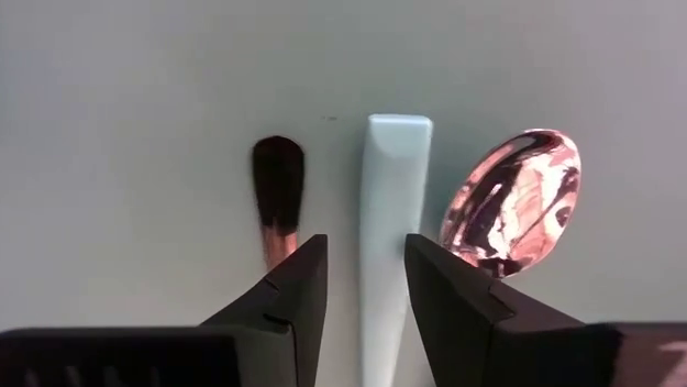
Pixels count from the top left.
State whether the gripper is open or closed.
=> open
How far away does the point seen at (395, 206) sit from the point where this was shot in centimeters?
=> The camera is separated from the point seen at (395, 206) by 10.9 cm.
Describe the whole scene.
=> Two black gripper fingers reach over a plain grey surface. Between and beyond them lie a long pale bar, a dark-ended item with a coppery stem on the left, and a shiny copper-coloured oval on the right.
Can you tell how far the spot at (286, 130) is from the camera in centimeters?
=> Looking through the camera, the spot at (286, 130) is about 11.1 cm away.
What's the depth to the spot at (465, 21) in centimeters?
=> Seen from the camera, the spot at (465, 21) lies at a depth of 10.1 cm.
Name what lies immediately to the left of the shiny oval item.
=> the long pale bar
